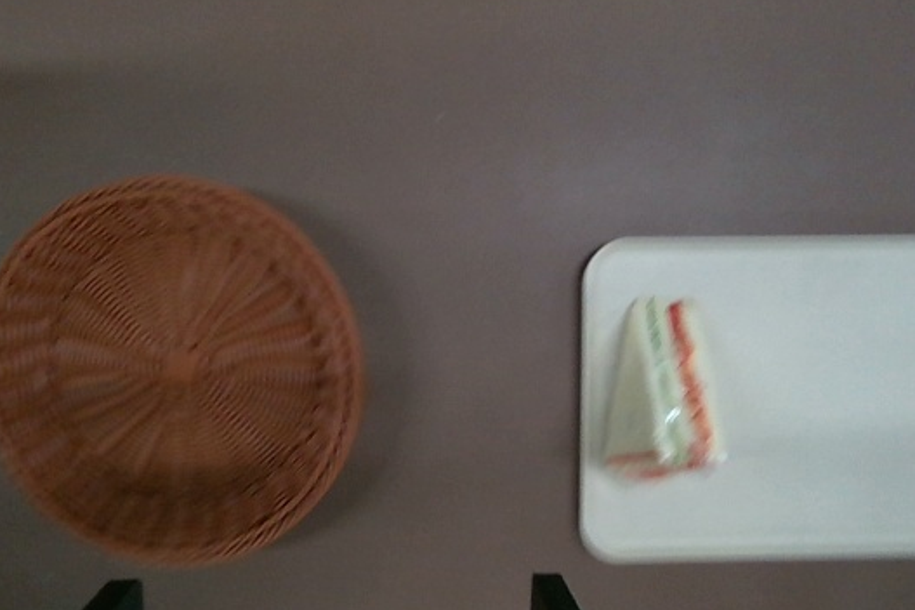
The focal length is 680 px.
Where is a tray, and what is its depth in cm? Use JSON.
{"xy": [848, 414], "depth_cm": 55.5}
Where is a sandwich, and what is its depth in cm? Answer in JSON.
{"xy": [665, 393], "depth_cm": 50.0}
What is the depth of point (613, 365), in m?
0.55
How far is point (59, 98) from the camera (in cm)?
53.4
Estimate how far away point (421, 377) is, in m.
0.55
